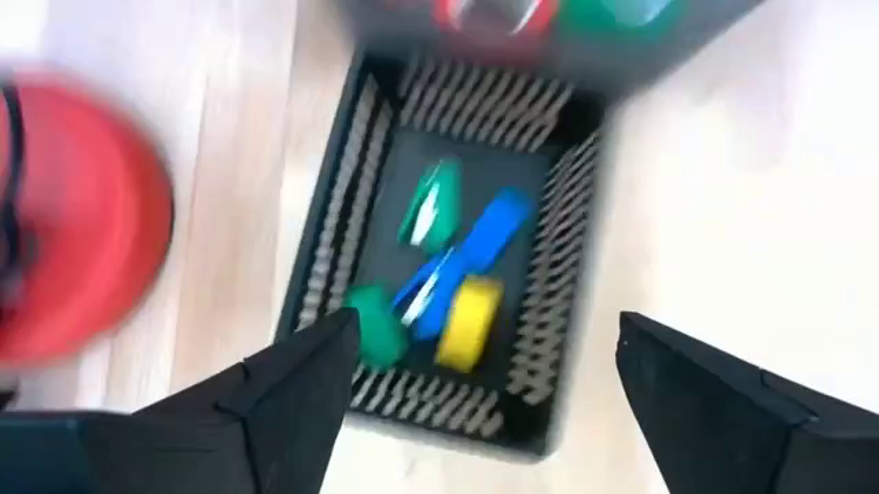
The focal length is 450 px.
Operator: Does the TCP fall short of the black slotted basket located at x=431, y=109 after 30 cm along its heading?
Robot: no
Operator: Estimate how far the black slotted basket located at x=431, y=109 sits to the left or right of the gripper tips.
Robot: 1.6 cm to the left, approximately.
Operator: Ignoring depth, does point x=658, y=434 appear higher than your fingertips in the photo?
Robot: No.
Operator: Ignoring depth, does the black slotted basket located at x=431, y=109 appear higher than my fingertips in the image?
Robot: Yes.
